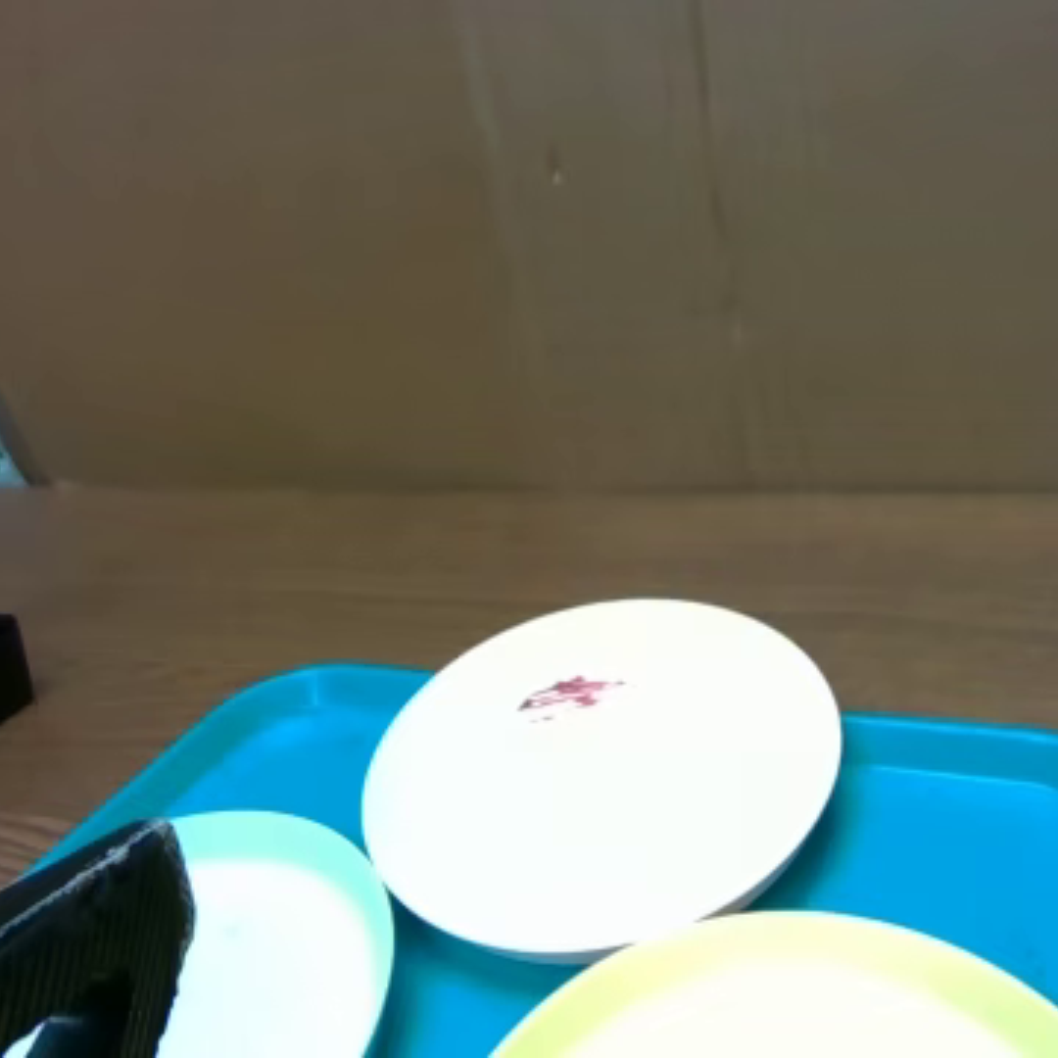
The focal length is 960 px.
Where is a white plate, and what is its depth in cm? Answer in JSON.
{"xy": [603, 768], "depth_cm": 39.8}
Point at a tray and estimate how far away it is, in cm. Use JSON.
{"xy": [956, 850], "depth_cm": 33.7}
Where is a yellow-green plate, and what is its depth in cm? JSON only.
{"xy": [774, 983], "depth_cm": 28.5}
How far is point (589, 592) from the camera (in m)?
0.556
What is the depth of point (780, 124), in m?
0.540
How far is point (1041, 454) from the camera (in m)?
0.581
